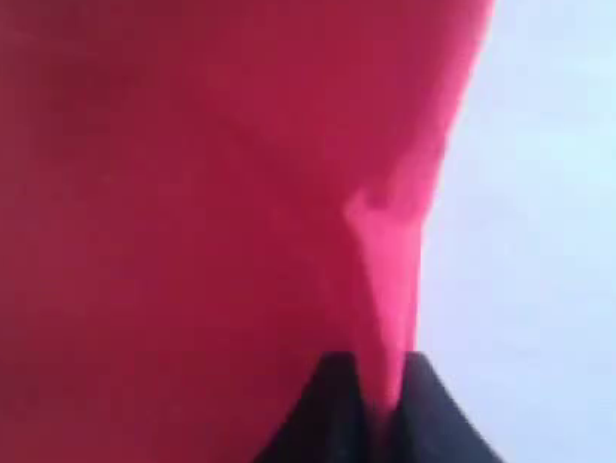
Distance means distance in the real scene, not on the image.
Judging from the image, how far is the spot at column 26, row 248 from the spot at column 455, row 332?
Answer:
About 11.2 cm.
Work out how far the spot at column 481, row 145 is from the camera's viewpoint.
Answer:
About 19.0 cm.
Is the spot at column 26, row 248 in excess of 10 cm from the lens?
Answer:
Yep.
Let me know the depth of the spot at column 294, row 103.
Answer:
About 17.7 cm.
